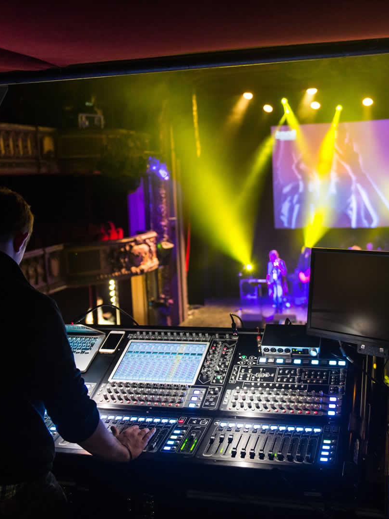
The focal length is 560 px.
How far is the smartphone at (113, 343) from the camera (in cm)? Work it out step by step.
Edge pixels: (99, 352), (124, 331)
True size across the view ≈ 15.3 cm
Size in pixels = √((124 - 99)² + (352 - 331)²) = 33 px
Distance from the camera = focal length × true size / size in pixels = 560 × 15.3 / 33 = 259.6 cm
